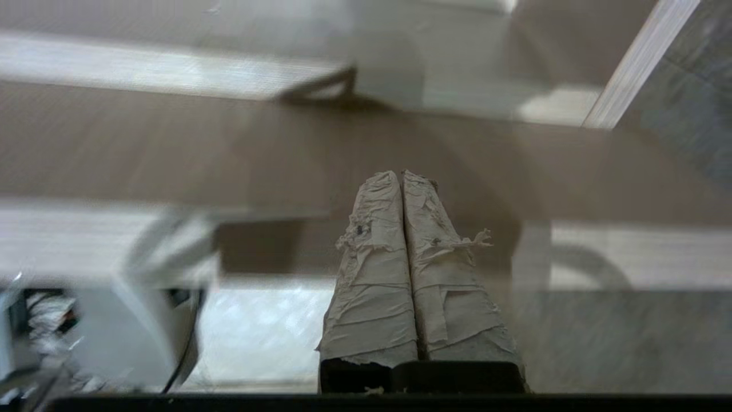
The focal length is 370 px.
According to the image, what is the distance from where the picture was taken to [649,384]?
286 mm

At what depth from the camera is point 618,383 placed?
306 mm
